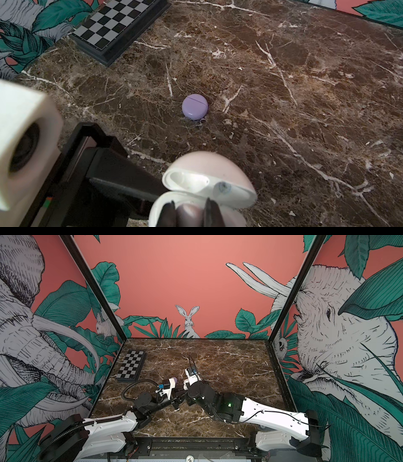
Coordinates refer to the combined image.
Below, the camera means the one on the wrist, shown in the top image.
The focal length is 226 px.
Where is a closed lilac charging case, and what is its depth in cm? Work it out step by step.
Location: (194, 107)
Edge pixels: (189, 119), (201, 94)
Apparent span = sqrt((201 - 189)**2 + (119 - 94)**2) = 28 px
Real span ~ 5.0 cm
Depth = focal length * real span / apparent span = 226 * 5.0 / 28 = 40.4 cm
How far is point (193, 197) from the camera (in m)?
0.109
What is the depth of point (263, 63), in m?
0.486
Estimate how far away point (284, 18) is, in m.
0.554
